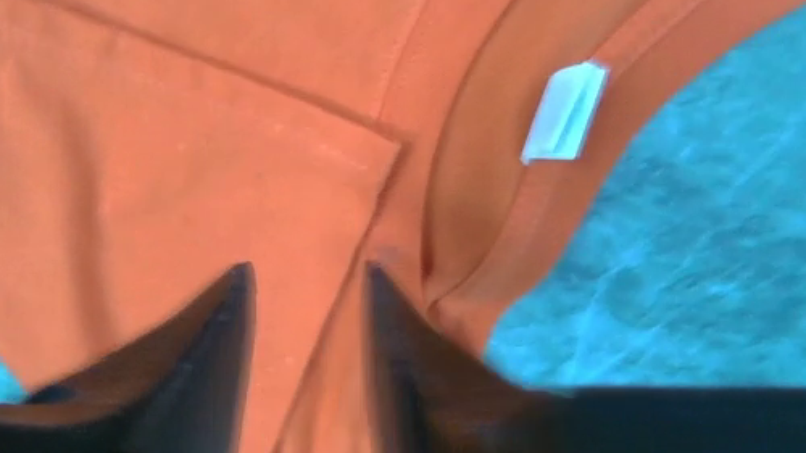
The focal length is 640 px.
Query: Taking x to grow rightward, would the offset dx = x_object - x_centre for the orange t-shirt seen at [120, 58] be positive or negative?
Result: negative
Query: If a marble started at the orange t-shirt seen at [120, 58] and rolled straight toward the right edge of the photo, would it cross the photo's centre line?
Result: yes
